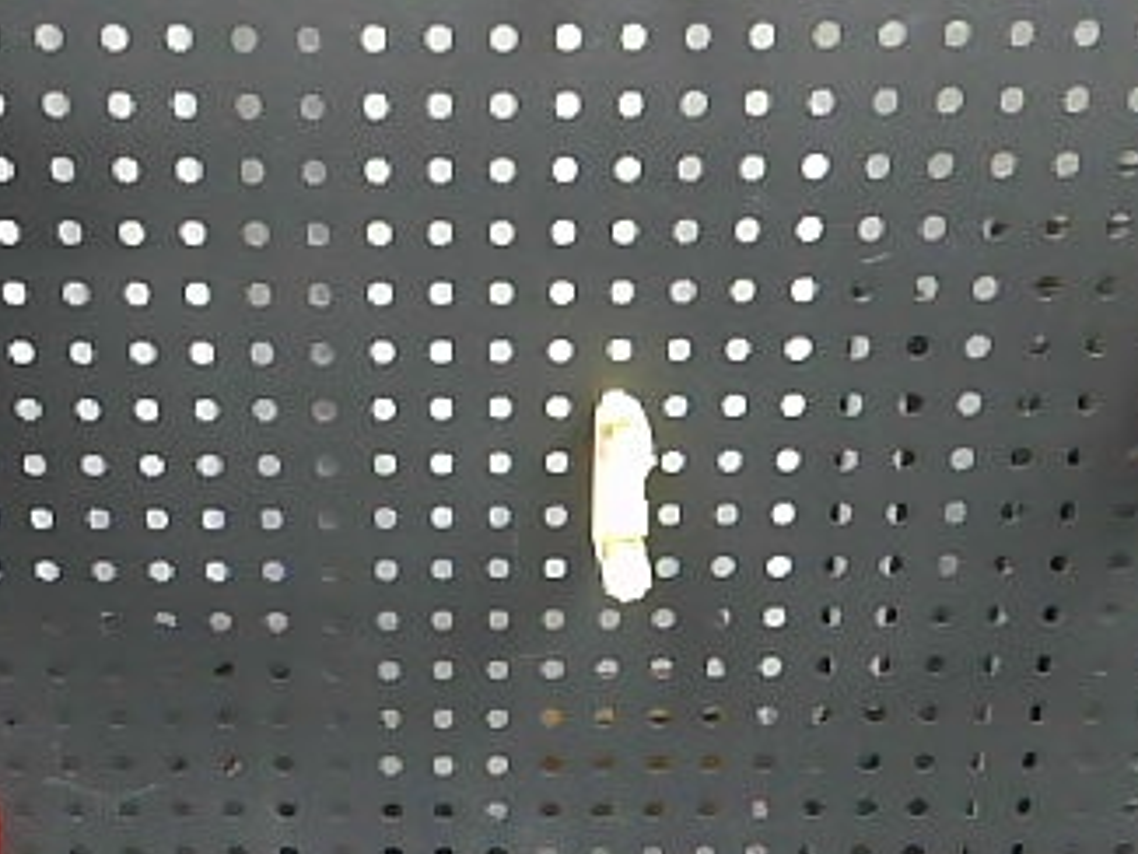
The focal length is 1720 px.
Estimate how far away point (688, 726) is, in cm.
50.2
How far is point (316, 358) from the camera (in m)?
0.456
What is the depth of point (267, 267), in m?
0.442
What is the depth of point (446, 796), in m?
0.515
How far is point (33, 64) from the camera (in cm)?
42.6
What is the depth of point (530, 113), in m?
0.428
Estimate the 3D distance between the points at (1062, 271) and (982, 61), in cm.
5.9
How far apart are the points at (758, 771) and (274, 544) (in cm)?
15.7
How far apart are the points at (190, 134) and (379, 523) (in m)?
0.114
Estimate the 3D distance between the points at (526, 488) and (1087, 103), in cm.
17.1
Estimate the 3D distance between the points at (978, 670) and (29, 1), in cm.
31.1
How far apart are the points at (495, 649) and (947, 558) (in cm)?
12.9
